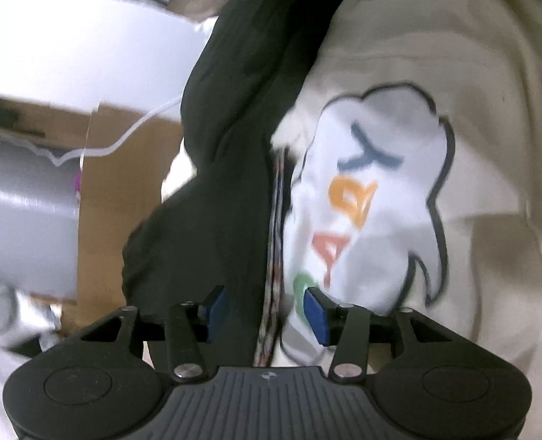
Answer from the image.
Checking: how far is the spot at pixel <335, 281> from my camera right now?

14 centimeters.

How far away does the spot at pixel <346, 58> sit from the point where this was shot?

17 centimeters.

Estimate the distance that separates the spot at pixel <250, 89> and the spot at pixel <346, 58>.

10 centimeters.

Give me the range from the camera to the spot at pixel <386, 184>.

13 centimeters.

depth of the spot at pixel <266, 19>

21 centimeters.

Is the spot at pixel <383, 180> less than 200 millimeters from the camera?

Yep.

